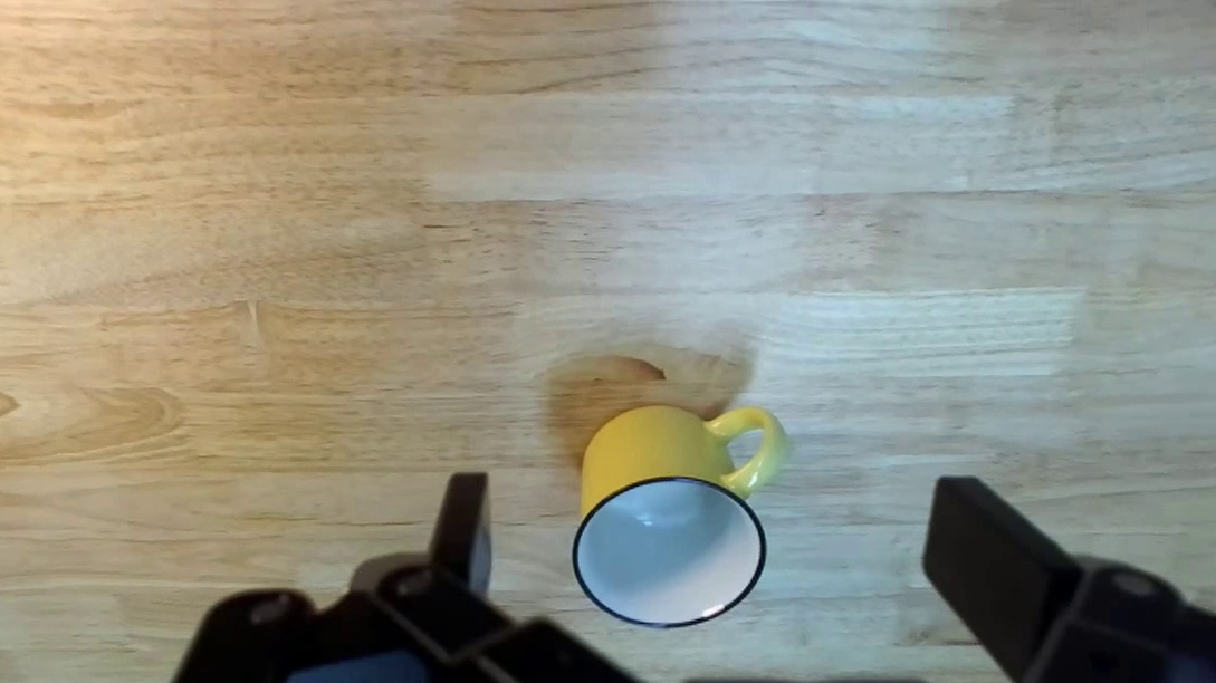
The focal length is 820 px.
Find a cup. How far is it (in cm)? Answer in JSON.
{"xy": [668, 550], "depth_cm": 46.8}
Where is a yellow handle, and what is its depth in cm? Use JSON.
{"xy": [747, 420], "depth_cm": 42.8}
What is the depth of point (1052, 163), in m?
0.399
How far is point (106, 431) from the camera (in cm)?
48.0
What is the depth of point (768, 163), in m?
0.401
